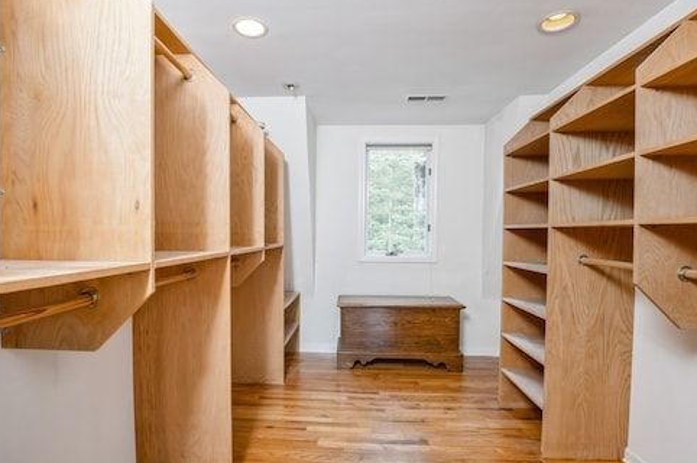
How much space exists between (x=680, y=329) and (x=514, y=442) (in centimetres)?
102

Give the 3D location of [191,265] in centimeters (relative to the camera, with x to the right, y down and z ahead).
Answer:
(-68, 15, 163)

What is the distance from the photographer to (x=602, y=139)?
6.75 ft

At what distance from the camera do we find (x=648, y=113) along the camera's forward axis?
1.47m

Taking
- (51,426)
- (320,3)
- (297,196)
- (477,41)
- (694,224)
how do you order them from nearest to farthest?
(51,426), (694,224), (320,3), (477,41), (297,196)

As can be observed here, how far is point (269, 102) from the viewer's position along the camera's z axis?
291cm

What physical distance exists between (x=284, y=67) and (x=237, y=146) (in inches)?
24.5

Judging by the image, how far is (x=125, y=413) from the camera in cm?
151

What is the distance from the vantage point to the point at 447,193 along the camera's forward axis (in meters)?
3.74

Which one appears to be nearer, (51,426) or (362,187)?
(51,426)

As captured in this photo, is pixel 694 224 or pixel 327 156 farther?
pixel 327 156

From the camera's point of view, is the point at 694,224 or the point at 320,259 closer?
the point at 694,224

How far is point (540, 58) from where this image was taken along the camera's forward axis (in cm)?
231

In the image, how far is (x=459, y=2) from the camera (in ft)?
5.78

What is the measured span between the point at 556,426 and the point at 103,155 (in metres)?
2.27

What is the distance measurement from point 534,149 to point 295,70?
1.57m

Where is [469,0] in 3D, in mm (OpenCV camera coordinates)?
(510, -983, 1751)

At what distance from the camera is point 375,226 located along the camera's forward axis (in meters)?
3.81

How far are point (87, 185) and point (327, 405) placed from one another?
2.07 meters

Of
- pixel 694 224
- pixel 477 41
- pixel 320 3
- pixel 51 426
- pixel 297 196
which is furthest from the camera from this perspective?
pixel 297 196

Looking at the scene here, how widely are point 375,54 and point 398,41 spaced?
18cm

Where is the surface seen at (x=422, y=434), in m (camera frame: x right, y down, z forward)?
(0.42, 1.16, 2.16)

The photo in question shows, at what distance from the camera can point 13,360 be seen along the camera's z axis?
1.00m
